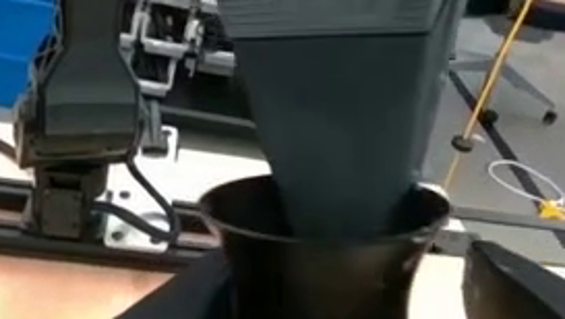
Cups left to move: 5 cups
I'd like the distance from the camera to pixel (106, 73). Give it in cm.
45
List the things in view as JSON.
["glossy black cup", "dark tapered object in the cup", "black robot arm part", "black cable", "white mounting plate", "black rail", "yellow cord", "white loop", "blue object", "grey floor"]
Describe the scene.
A dark tapered object extends down into a glossy black cup in the middle of the view. Black robotic hardware with a cable stands on the left by a rail and a white plate. Behind are a grey floor, a yellow cord and a white loop.
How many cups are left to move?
5 cups
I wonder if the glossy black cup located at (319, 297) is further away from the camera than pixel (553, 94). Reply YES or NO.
NO
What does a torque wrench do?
It tightens a fastener to a set amount of torque.
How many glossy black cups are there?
Just one.
